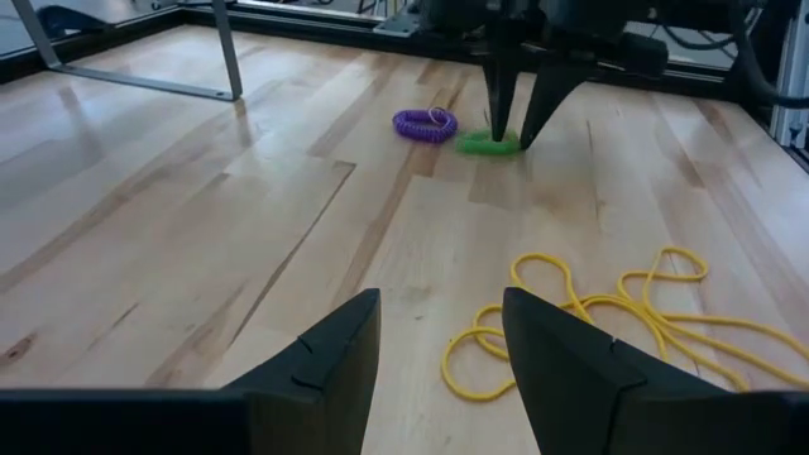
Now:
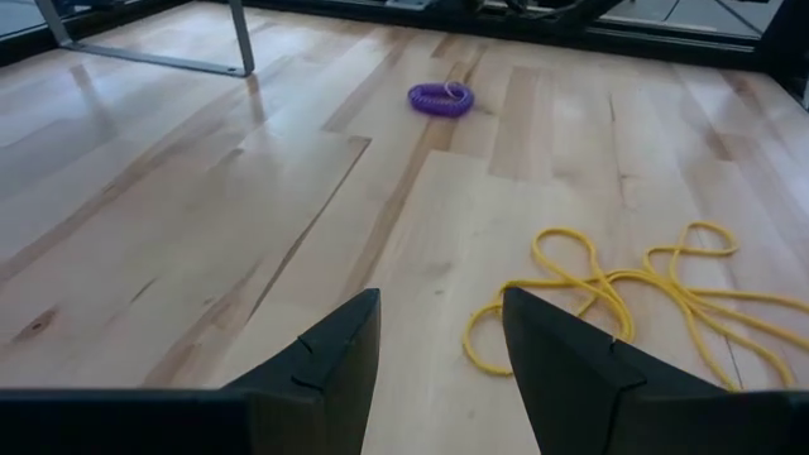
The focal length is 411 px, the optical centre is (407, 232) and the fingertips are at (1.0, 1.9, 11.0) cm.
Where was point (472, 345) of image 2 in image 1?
[450, 371]
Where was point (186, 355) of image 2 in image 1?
[166, 382]
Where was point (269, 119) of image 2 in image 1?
[256, 143]
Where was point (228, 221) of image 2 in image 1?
[212, 246]
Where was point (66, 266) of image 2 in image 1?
[47, 290]
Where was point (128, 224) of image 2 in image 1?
[111, 248]
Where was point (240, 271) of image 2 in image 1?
[223, 295]
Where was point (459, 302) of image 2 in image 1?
[438, 328]
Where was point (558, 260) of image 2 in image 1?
[535, 286]
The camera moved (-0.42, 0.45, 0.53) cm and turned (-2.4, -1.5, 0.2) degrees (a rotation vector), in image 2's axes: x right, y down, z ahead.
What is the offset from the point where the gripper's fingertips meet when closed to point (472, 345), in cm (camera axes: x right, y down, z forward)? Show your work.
In image 1: (450, 371)
Lens distortion: small
Without the rotation = (450, 371) rotated by (2.4, 1.5, -0.2) degrees = (461, 352)
Parallax in x = 461 - 472 = -11 px
Pixels from centre = 461 - 407 = 54 px
Depth = (focal length * move right - pixels from centre * move ahead) / parallax = (411 * (-0.42) - 54 * 0.53) / (-11) = (-172.62 - 28.62) / (-11) = -201.24 / (-11) = 18.3 cm
Right of the camera = (x - centre x) * depth / focal length = (472 - 407) * 18.3 / 411 = 2.9 cm
Down from the camera = (y - centre y) * depth / focal length = (345 - 232) * 18.3 / 411 = 5.0 cm
From the fingertips = (right, down, depth) - fingertips = (2.9, 5.0, 18.3) - (1.0, 1.9, 11.0) = (1.9, 3.1, 7.3) cm
Between the fingers? no
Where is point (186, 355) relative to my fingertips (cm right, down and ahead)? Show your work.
In image 1: (166, 382)
Lens distortion: small
Without the rotation = (166, 382) rotated by (2.4, 1.5, -0.2) degrees = (184, 362)
Parallax in y = 362 - 355 = 7 px, too small to triangulate
Depth: about 16.9 cm
Right of the camera = (x - centre x) * depth / focal length = (186 - 407) * 16.9 / 411 = -9.1 cm
Down from the camera = (y - centre y) * depth / focal length = (355 - 232) * 16.9 / 411 = 5.1 cm
From the fingertips = (right, down, depth) - fingertips = (-9.1, 5.1, 16.9) - (1.0, 1.9, 11.0) = (-10.1, 3.2, 5.9) cm
Between the fingers? no
